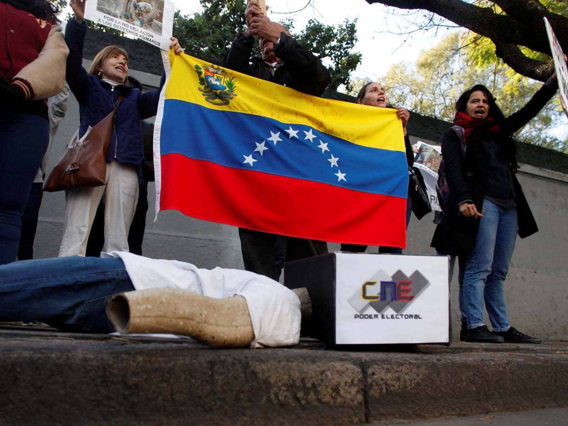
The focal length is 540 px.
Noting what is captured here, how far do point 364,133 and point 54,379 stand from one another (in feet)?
10.0

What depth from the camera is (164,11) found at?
3.13 meters

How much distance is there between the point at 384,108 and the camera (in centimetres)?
411

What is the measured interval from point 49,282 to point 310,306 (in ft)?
3.15

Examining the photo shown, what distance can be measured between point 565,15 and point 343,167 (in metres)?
6.49

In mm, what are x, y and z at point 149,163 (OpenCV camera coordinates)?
(-841, -308, 3365)

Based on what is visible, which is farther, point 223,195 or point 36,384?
point 223,195

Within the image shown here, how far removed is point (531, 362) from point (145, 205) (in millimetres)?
2419

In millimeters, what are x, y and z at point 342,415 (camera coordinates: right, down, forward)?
(168, 585, 1572)

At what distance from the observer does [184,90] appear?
3341 millimetres

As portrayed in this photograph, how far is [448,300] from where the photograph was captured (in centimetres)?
208

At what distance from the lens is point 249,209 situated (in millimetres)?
3307

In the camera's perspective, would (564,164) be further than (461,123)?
Yes

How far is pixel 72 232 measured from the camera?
9.85ft

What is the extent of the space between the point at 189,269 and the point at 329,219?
177 centimetres

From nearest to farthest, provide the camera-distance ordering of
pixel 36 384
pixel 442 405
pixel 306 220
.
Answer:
1. pixel 36 384
2. pixel 442 405
3. pixel 306 220

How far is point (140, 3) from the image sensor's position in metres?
3.01

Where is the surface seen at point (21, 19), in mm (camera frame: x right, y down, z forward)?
(-1286, -947, 2623)

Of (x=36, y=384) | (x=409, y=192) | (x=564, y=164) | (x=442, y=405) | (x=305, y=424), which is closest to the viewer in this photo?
(x=36, y=384)

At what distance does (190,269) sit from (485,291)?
255 centimetres

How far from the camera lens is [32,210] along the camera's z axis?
11.3 feet

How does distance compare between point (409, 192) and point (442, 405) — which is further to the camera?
point (409, 192)

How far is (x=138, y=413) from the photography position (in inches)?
51.4
